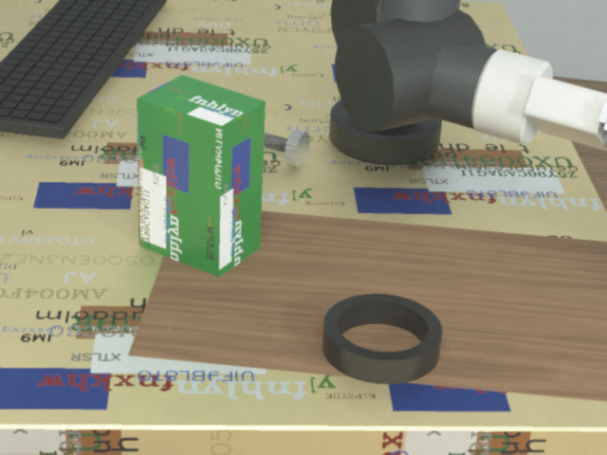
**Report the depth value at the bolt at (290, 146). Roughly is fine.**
I'd estimate 1.4 m.

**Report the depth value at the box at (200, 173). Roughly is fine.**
I'd estimate 1.2 m.

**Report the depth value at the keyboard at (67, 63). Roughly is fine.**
I'd estimate 1.6 m.

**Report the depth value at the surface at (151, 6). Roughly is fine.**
I'd estimate 1.8 m.

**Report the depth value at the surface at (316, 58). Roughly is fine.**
I'd estimate 1.7 m.

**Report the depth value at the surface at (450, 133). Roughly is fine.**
I'd estimate 1.5 m.

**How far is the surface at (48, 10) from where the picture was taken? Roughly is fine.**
The surface at (48, 10) sits about 1.8 m away.

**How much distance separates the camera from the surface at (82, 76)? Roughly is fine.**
It's roughly 1.6 m from the lens.

